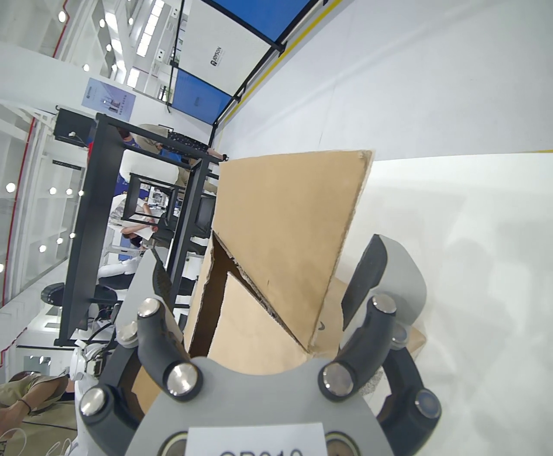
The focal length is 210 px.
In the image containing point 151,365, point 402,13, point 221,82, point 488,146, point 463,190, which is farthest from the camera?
point 221,82

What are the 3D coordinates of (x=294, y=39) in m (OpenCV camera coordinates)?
(0.215, -1.760, 1.896)

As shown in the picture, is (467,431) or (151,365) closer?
(151,365)

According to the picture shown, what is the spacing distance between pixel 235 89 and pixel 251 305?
10.406 feet

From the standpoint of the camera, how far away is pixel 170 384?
0.05m

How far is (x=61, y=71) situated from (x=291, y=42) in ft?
9.63

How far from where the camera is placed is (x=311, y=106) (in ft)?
4.73

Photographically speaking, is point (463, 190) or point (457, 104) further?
point (457, 104)

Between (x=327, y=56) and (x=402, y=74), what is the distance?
2.393ft

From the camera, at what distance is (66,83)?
2448 millimetres

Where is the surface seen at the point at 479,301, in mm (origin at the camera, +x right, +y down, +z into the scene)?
(181, 66, 171)

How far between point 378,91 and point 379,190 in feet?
3.31

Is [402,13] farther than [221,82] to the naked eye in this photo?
No

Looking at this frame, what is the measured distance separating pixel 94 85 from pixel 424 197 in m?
3.90

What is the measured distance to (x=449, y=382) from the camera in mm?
176

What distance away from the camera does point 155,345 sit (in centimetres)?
6.4

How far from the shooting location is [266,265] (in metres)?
0.16

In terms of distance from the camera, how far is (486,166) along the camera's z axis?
0.18 metres

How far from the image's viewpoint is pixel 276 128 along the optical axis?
5.934ft

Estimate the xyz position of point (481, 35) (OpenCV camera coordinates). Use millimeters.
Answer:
(763, -693, 647)

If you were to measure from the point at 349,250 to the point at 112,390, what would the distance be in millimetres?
291

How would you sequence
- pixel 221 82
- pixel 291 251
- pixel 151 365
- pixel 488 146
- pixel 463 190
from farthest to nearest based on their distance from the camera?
1. pixel 221 82
2. pixel 488 146
3. pixel 463 190
4. pixel 291 251
5. pixel 151 365

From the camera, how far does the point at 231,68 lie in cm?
236.9
